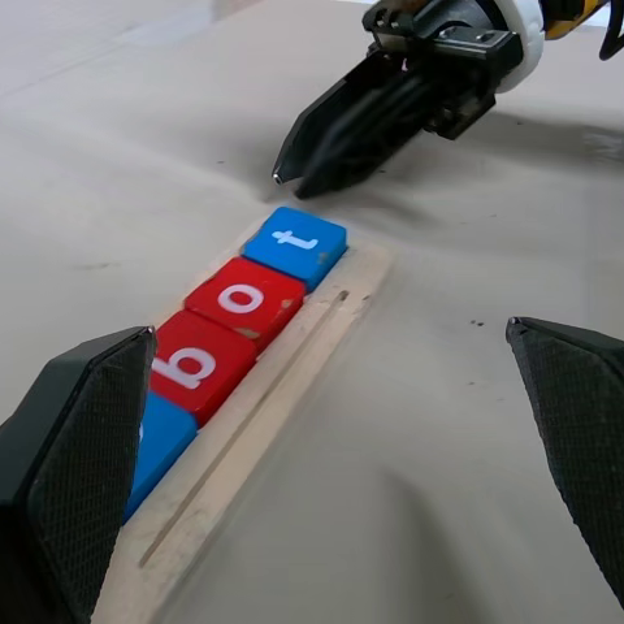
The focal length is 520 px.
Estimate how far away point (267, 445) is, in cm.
14.0
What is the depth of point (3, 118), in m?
0.306
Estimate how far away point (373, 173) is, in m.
0.257
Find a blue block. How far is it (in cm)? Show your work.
Position in the image: (295, 243)
Edges: (264, 225), (333, 264)
Span in the image = sqrt((333 - 264)^2 + (264 - 225)^2) = 79 px
Physical span: about 3.2 cm
Distance = focal length * physical span / span in the image = 520 * 3.2 / 79 = 21.1 cm
